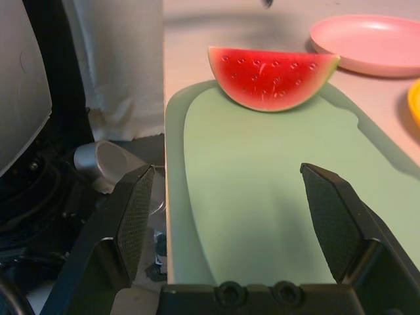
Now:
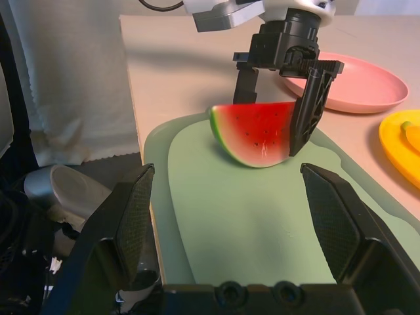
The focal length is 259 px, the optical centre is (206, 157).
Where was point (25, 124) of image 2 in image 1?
[82, 103]
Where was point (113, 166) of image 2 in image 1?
[160, 143]
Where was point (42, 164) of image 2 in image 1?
[98, 139]
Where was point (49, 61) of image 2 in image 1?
[104, 44]
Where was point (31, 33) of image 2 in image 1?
[90, 20]
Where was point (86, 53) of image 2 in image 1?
[135, 36]
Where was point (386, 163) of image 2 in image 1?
[410, 125]
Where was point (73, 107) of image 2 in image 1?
[125, 88]
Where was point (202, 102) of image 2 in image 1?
hidden
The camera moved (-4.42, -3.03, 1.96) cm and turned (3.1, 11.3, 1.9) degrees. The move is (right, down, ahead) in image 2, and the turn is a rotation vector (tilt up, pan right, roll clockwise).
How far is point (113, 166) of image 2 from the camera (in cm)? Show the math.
Same point in image 1: (160, 143)
Lens distortion: small
Corrected for the turn = (160, 143) rotated by (-3.1, -11.3, -1.9) degrees = (105, 159)
Parallax in x = 105 - 113 = -8 px, too small to triangulate
Depth ≈ 111.5 cm
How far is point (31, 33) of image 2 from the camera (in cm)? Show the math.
Same point in image 1: (90, 20)
Lens distortion: small
Corrected for the turn = (90, 20) rotated by (-3.1, -11.3, -1.9) degrees = (21, 28)
Parallax in x = 21 - 31 = -10 px
Pixels from centre = 21 - 206 = -185 px
Depth = (focal length · move right - pixels from centre · move ahead) / parallax = (259 · (-4.42) - (-185) · 1.96) / (-10) = (-1144.78 - (-362.6)) / (-10) = -782.18 / (-10) = 78.2 cm
